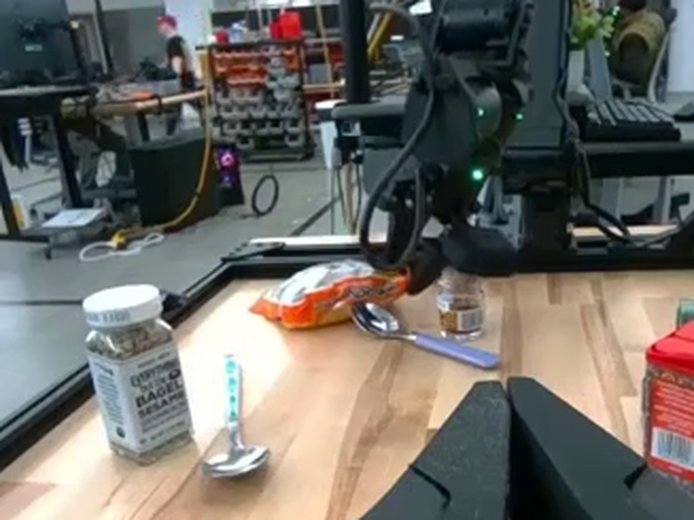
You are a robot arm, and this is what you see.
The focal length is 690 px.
Working left-to-right across the frame, which of the lid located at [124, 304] and the light-blue handle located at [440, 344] gets handled last, the light-blue handle or the lid? -> the light-blue handle
From the camera's view, would pushing the lid on its right side make it slide toward the light-blue handle? -> no
